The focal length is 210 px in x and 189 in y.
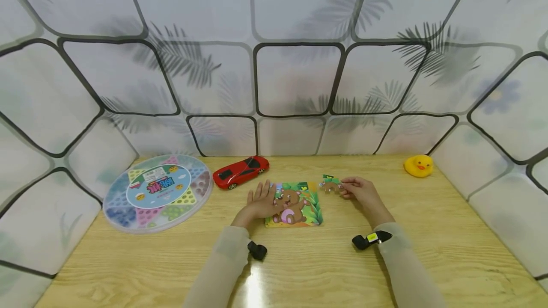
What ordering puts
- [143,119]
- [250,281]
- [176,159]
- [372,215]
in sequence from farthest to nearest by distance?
[176,159] → [143,119] → [372,215] → [250,281]

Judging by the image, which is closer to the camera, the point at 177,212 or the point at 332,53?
the point at 332,53

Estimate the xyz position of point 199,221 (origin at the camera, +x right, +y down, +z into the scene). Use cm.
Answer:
(-18.1, 18.5, 50.6)

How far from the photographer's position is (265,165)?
0.62m

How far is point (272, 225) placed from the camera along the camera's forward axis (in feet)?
1.66

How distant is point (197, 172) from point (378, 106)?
0.55 meters

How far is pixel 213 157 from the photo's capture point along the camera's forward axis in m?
0.68

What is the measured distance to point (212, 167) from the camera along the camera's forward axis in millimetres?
647

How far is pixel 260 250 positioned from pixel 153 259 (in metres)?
0.23

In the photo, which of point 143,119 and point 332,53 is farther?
point 143,119

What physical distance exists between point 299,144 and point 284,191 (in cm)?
16.9

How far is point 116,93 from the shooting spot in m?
0.49

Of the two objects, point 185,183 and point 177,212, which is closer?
point 177,212

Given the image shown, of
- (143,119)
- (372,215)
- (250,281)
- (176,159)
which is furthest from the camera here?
(176,159)

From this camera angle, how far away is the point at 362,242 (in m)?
0.45

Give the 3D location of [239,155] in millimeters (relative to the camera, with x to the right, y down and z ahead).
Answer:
(-111, 7, 678)

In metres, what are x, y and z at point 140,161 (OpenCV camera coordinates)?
(-0.416, 0.028, 0.643)

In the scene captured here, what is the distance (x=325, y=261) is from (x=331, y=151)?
1.186 feet

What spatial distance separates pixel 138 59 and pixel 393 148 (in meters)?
0.76

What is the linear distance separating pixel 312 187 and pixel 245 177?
0.644 ft

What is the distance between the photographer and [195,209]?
20.84 inches

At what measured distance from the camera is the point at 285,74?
1.515ft

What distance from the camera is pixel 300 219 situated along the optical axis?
0.52m
